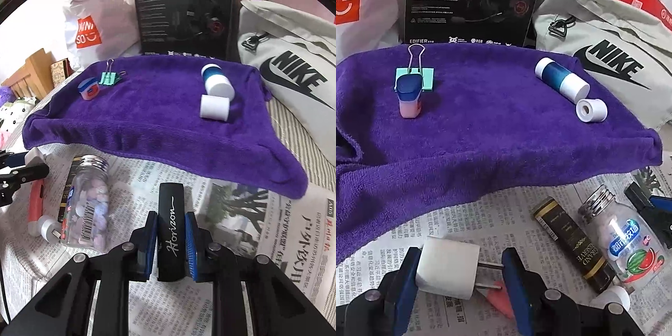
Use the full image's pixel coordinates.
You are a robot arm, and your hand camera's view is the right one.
**Report the depth value at the white plug adapter seen at column 447, row 268. Roughly is fine. Spell it out.**
ninety-two millimetres

**Could you estimate how far the newspaper seen at column 352, row 288 is from the camera? Roughly is fine. Spell it out.**
eighty-eight millimetres

**Determine whether the spot at pixel column 488, row 170 is positioned at a distance of less than 200 millimetres from the camera.**
yes

**Nearer to camera: the spot at pixel column 521, row 177, or the spot at pixel column 376, row 32?**
the spot at pixel column 521, row 177

**How far is it from the white plug adapter seen at column 447, row 268 over to the newspaper seen at column 352, row 288? Roughly is fine. Spell it out.**
sixty-two millimetres

**Tell me how far into the scene the spot at pixel column 519, row 243 sits, measured from the camera. Roughly is fine. Spell it out.**
one hundred thirty-nine millimetres

